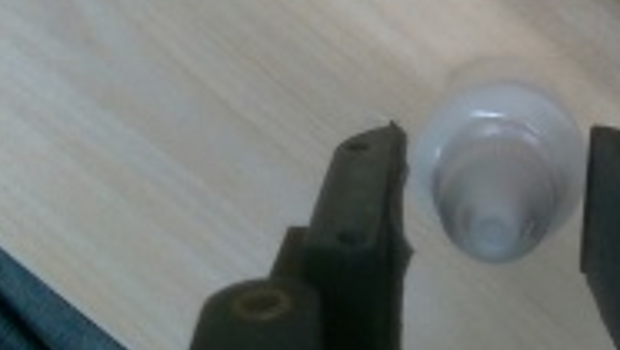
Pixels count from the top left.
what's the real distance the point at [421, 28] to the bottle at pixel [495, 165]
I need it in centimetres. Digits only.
7.7

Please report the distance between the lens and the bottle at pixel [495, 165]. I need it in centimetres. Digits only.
9.8

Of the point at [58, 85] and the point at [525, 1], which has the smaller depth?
point at [525, 1]

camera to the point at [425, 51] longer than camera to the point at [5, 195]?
no

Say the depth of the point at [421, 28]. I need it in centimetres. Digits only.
16.8

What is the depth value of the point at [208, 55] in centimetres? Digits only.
18.3

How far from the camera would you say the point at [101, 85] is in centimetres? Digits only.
19.3

